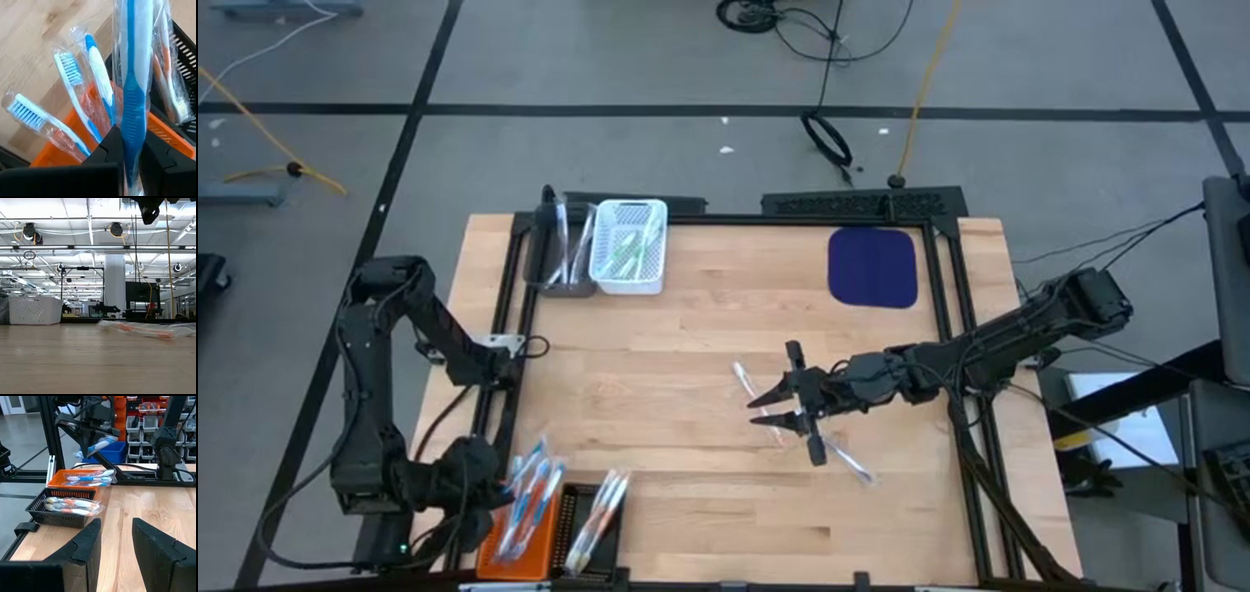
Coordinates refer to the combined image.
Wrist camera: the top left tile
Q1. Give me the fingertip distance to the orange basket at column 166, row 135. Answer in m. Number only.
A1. 0.111

